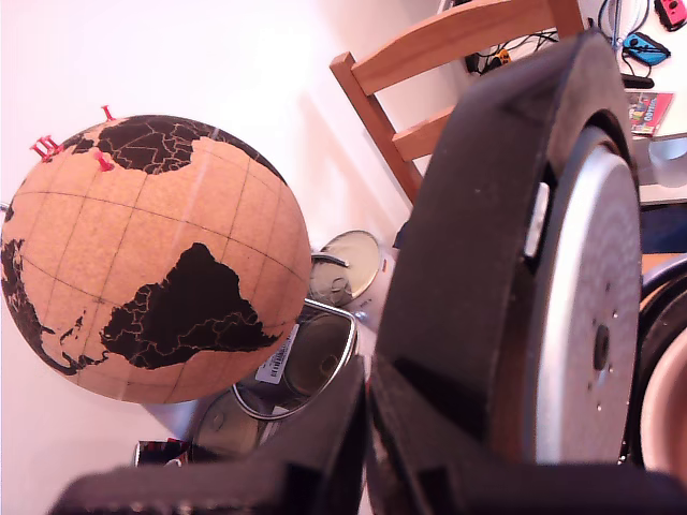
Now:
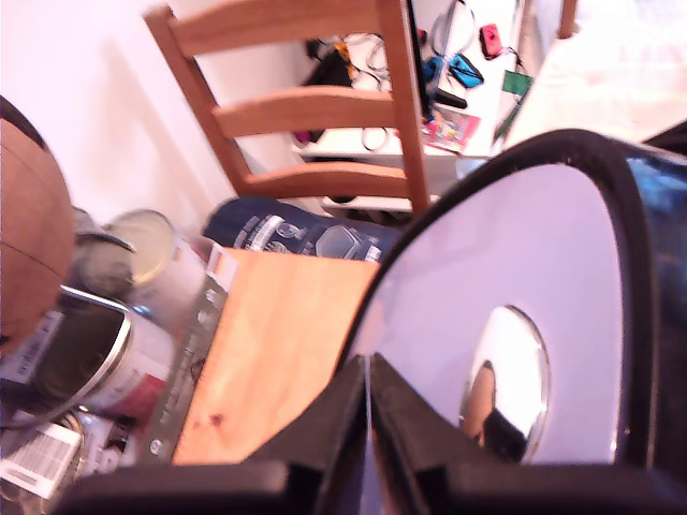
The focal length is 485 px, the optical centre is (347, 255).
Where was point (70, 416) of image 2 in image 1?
hidden
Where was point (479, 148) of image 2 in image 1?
[677, 125]
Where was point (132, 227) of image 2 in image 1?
[344, 247]
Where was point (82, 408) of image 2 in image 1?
hidden
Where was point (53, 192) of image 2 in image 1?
[297, 218]
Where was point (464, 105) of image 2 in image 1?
[650, 84]
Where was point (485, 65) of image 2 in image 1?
[669, 38]
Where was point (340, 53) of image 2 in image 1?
[502, 60]
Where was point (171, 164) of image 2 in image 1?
[359, 193]
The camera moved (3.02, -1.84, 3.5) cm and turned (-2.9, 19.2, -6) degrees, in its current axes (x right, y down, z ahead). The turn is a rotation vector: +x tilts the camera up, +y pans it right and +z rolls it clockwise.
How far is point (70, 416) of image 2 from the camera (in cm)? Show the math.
In image 1: hidden, so can't triangulate
Estimated depth ≈ 39.3 cm
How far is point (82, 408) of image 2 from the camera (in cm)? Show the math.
In image 1: hidden, so can't triangulate
Estimated depth ≈ 39.7 cm
